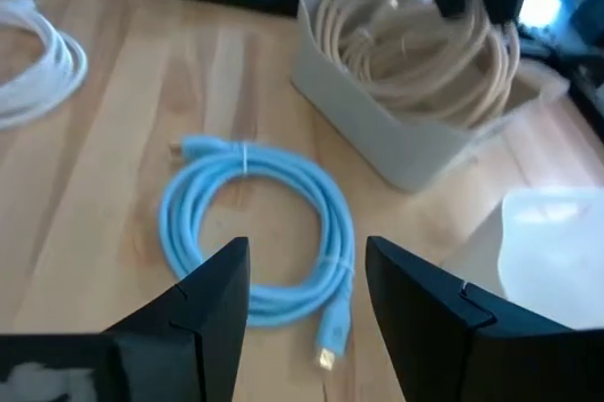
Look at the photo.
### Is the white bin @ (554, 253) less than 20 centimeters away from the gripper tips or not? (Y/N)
N

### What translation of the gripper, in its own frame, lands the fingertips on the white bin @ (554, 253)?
right 20.9 centimeters, down 9.4 centimeters, forward 16.6 centimeters

